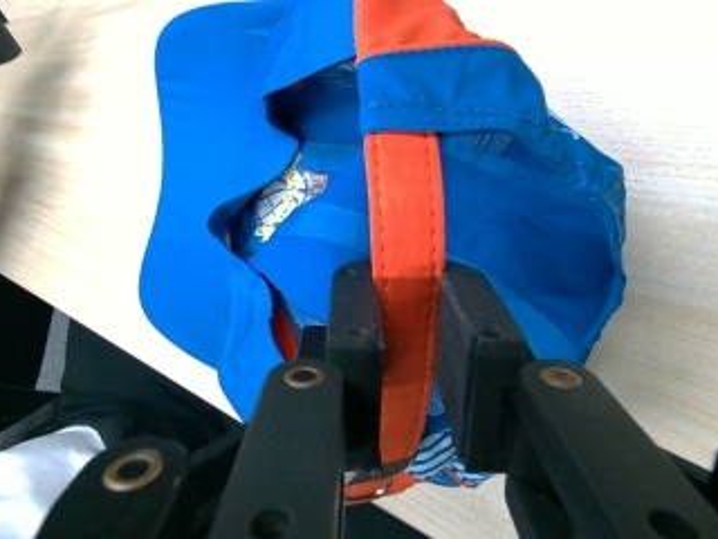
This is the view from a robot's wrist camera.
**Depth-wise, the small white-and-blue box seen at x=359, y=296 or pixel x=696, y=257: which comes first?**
no small white-and-blue box in this image

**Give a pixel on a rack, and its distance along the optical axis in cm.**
rack not found

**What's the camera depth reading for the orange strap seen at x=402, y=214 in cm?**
10.2

